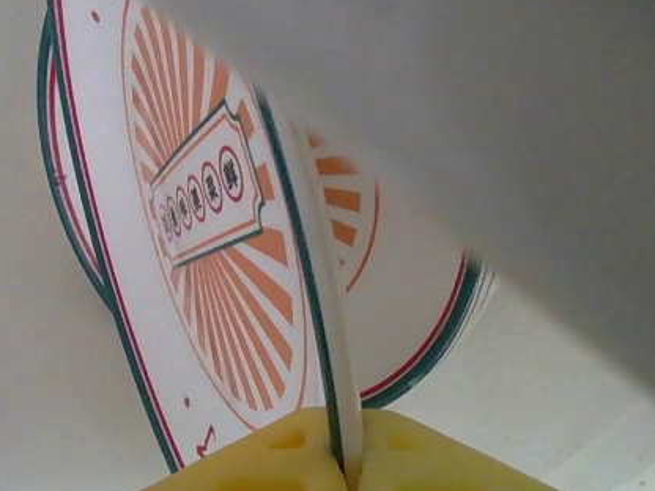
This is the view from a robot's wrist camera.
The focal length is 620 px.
(1) What's the depth to pixel x=232, y=383?
[A] 0.16 m
[B] 0.09 m
Solution: [A]
(2) What's the depth to pixel x=377, y=202?
[A] 0.19 m
[B] 0.28 m
Solution: [A]
(3) What's the depth to pixel x=128, y=106?
[A] 0.42 m
[B] 0.27 m
[C] 0.11 m
[D] 0.17 m
Solution: [D]
(4) What's the depth to pixel x=402, y=337?
[A] 0.38 m
[B] 0.19 m
[C] 0.77 m
Solution: [B]
(5) What's the depth to pixel x=279, y=422?
[A] 0.04 m
[B] 0.02 m
[C] 0.09 m
[D] 0.01 m
Solution: [C]
(6) What's the depth to pixel x=211, y=236?
[A] 0.72 m
[B] 0.15 m
[C] 0.43 m
[D] 0.25 m
Solution: [B]
(7) distance from camera to pixel x=103, y=251?
[A] 0.10 m
[B] 0.21 m
Solution: [B]
(8) How much distance lies between pixel x=402, y=337 and pixel x=211, y=236, point to point?
[A] 0.07 m
[B] 0.04 m
Solution: [A]
